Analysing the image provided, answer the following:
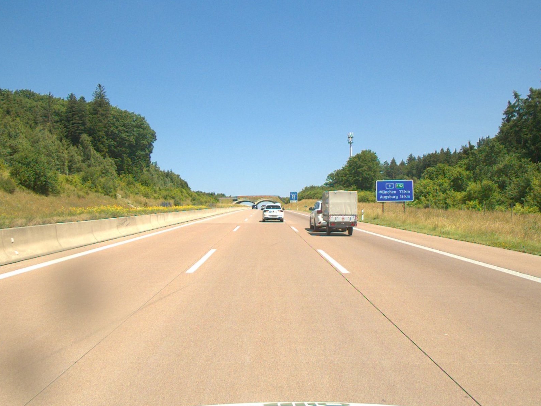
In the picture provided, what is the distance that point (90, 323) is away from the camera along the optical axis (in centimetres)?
696

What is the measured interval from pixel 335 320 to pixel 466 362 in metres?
2.12

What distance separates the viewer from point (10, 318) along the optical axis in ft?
23.8

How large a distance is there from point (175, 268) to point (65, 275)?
2.41 m

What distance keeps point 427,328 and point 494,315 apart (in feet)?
4.46

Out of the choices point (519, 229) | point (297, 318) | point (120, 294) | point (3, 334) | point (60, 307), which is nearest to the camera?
point (3, 334)

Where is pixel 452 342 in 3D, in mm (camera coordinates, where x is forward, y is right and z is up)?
(6094, 2034, -1493)

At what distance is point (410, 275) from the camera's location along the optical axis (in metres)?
11.8

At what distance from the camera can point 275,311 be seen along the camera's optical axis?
780 centimetres

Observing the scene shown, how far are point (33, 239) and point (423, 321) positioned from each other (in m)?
11.8

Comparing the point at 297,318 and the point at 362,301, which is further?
the point at 362,301

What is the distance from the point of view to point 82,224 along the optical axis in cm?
1946

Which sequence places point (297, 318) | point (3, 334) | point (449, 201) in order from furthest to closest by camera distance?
1. point (449, 201)
2. point (297, 318)
3. point (3, 334)

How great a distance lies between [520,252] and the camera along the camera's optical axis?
17.8 metres

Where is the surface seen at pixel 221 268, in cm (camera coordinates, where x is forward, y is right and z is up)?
(1286, -116, -147)

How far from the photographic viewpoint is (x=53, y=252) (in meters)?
16.2

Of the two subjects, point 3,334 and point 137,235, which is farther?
point 137,235

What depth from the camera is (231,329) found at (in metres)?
6.70

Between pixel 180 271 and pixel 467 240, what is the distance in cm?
1506

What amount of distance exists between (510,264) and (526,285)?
3.89m

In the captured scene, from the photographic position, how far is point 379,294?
30.6 feet

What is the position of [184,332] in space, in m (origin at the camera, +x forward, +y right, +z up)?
(6.57, -1.03, -1.48)

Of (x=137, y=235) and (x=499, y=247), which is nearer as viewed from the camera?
(x=499, y=247)
